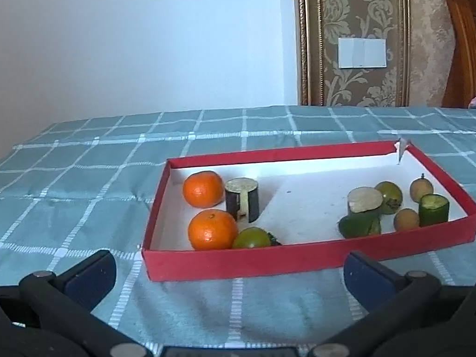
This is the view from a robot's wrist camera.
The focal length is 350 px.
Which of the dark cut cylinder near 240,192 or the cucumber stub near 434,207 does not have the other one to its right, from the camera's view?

the cucumber stub

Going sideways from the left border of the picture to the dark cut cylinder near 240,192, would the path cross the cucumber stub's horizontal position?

no

